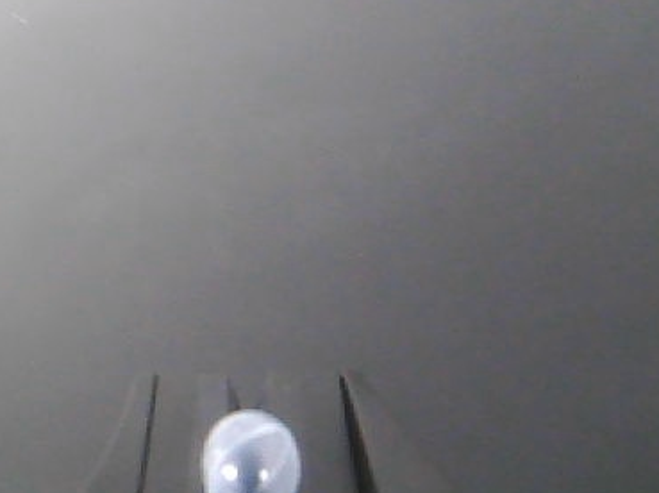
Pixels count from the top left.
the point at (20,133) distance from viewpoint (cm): 51
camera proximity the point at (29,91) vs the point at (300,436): point at (300,436)
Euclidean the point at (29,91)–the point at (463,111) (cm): 33
